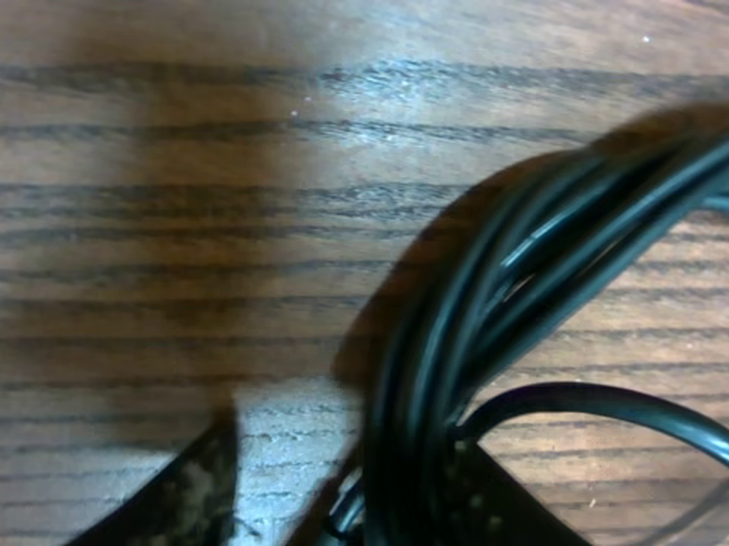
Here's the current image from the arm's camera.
Query: How far from the camera would you say the spot at (508, 355) is? Report lengths in mm.
Result: It's about 87 mm away.
Query: How far from the camera would you say the spot at (3, 144) is? Report lengths in mm.
Result: It's about 77 mm away.
Query: How far from the camera would you say the spot at (703, 379) is? Report lengths in mm.
Result: It's about 119 mm away.
Query: How far from the camera would you say the spot at (494, 298) is? Report lengths in mm.
Result: It's about 85 mm away.
Query: How far from the camera would you say the spot at (69, 507) is? Report lengths in mm.
Result: It's about 95 mm away.
